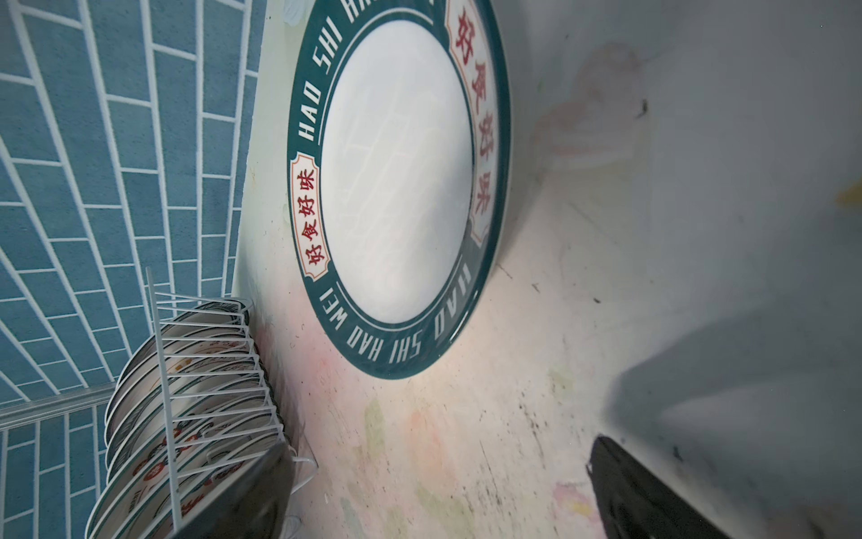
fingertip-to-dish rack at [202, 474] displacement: Left: 22 cm, down: 19 cm, forward: 12 cm
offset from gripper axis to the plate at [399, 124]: Left: 2 cm, up: 9 cm
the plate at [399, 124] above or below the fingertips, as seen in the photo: Above
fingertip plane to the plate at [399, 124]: 12 cm
